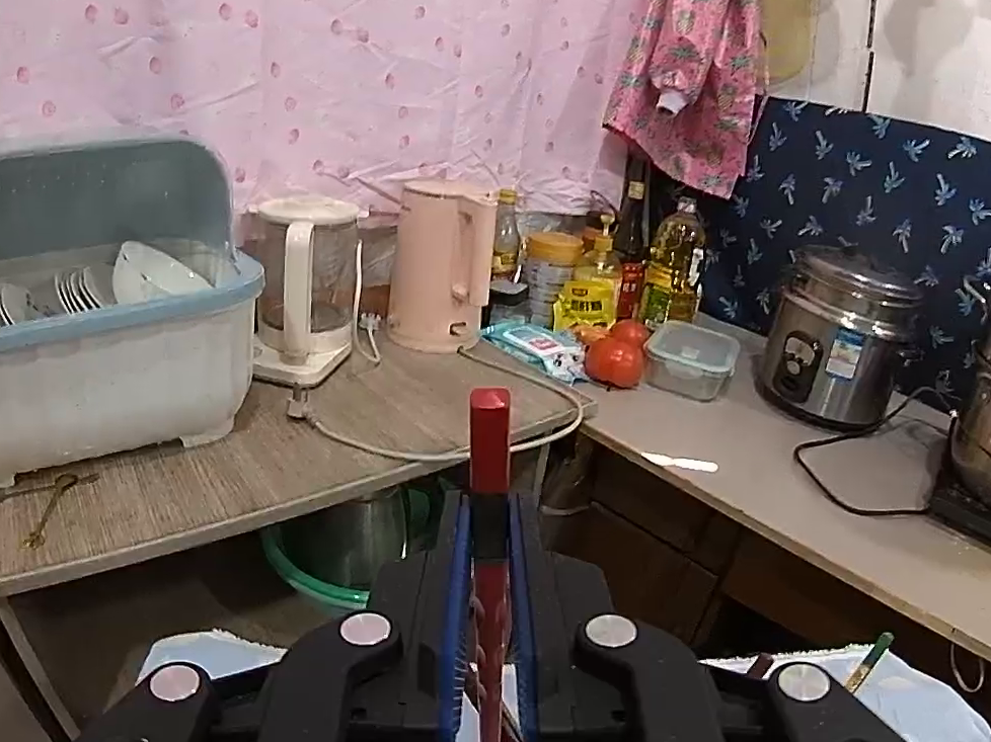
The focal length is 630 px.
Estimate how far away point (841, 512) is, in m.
0.696
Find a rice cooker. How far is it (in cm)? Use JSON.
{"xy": [844, 322], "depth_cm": 84.2}
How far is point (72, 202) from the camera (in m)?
0.613
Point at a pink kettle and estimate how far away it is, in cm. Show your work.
Position in the image: (445, 226)
Edge pixels: (433, 352), (450, 180)
Size in pixels = √((450 - 433)² + (352 - 180)²) = 173 px
Real size ≈ 26.0 cm
Depth = focal length · real size / size in pixels = 630 · 26.0 / 173 = 94.7 cm
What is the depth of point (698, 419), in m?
0.907
